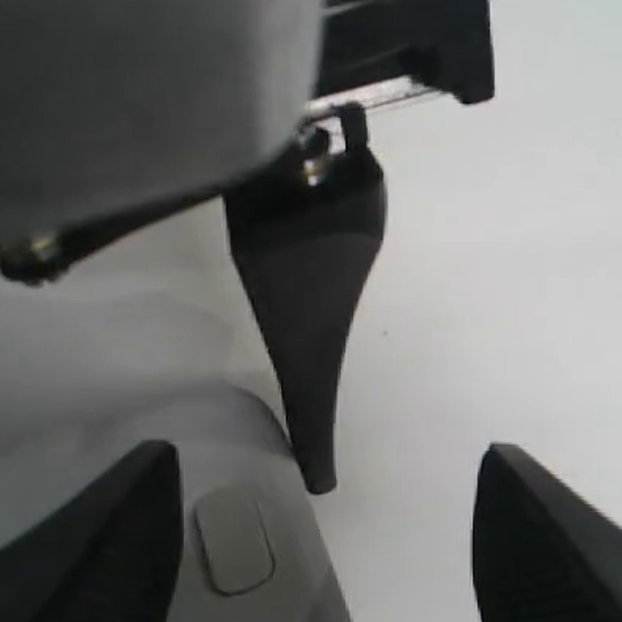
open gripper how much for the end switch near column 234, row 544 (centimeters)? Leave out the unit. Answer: 1.2
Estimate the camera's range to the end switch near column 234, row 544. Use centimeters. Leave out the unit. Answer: 14.5
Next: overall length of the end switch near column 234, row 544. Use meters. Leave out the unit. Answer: 0.019
